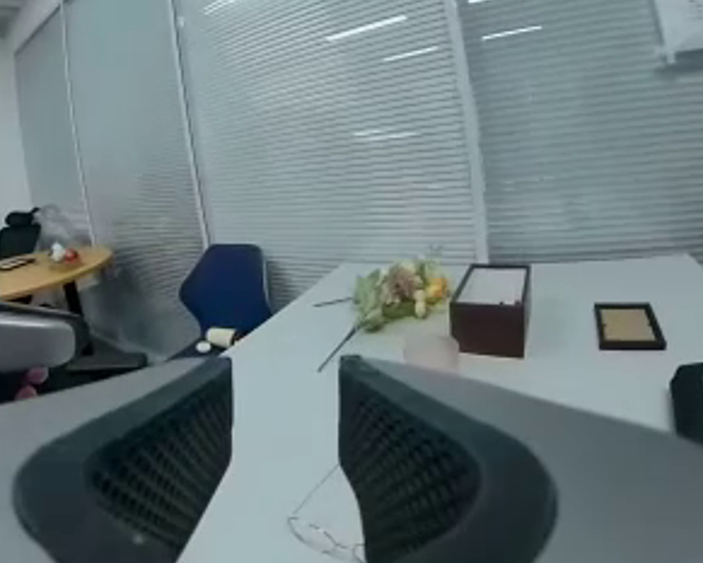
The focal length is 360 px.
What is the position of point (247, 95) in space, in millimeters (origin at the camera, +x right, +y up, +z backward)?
(-364, 662, -1155)

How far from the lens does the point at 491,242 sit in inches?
41.17

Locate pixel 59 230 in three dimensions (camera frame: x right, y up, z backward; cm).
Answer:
(-213.8, 26.8, -216.6)

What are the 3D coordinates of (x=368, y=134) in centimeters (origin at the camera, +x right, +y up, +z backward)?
(6.1, 44.0, -105.1)

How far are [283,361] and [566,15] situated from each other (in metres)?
1.059

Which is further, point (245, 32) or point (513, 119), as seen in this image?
point (245, 32)

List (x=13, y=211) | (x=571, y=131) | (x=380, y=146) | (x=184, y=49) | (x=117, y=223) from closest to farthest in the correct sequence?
(x=571, y=131)
(x=380, y=146)
(x=184, y=49)
(x=117, y=223)
(x=13, y=211)

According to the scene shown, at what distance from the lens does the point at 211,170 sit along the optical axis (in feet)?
4.426

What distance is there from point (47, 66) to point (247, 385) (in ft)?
8.653

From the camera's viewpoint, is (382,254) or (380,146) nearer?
(380,146)

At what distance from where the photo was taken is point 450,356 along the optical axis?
19.92 inches

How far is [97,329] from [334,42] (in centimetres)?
257.4

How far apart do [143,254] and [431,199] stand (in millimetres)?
1518

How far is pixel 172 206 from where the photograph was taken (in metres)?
1.528

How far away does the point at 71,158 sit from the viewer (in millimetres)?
1812

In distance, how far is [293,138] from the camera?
3.777 ft

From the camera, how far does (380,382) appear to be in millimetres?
102

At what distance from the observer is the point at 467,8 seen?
80.9cm

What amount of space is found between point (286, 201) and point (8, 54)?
3.024m

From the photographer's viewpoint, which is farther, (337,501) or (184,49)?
(184,49)

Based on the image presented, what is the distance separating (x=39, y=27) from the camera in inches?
60.53

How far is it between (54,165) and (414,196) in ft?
8.092

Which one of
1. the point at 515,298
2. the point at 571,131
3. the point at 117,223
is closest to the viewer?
the point at 515,298
